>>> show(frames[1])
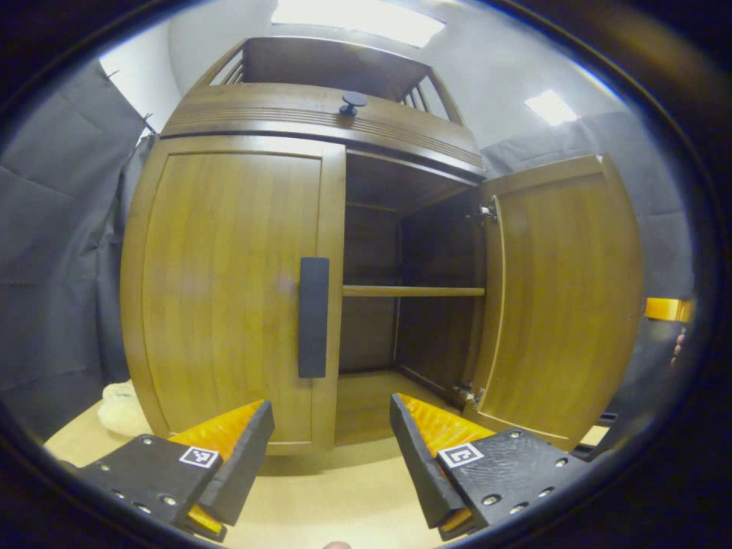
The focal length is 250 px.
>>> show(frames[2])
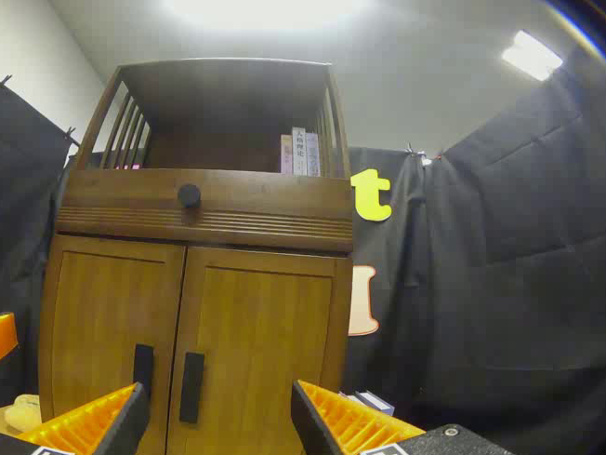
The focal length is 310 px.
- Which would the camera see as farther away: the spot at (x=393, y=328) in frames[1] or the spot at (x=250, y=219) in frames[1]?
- the spot at (x=393, y=328) in frames[1]
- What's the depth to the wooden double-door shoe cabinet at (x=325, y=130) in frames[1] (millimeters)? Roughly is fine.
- 75 mm
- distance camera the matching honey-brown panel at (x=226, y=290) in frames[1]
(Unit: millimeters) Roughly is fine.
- 61 mm
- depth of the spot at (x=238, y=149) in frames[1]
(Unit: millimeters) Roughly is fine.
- 62 mm
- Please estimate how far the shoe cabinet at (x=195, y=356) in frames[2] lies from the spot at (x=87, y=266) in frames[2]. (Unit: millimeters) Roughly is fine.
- 260 mm
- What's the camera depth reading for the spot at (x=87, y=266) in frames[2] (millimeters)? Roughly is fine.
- 408 mm
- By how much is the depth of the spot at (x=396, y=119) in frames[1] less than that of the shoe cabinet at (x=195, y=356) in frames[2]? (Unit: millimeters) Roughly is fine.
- 298 mm
